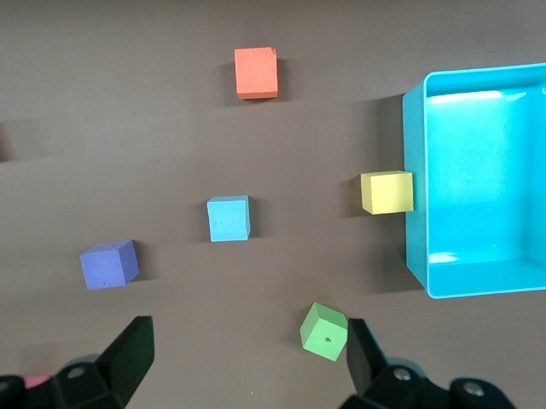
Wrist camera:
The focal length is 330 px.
- How much left-right adjustment before the fingers are lined up with the blue block at (108, 264)?
- Roughly 24.8 cm to the left for the blue block at (108, 264).
- What is the remaining forward travel for the fingers to reach the blue block at (108, 264)?
- The blue block at (108, 264): 34.9 cm.
- Would the top block at (254, 63) remain out ahead of the end effector after it moves 60 cm forward?
- no
- In the wrist camera image, does the gripper need to move up or down to point straight at the top block at (254, 63)?
- Up, as the camera sees it.
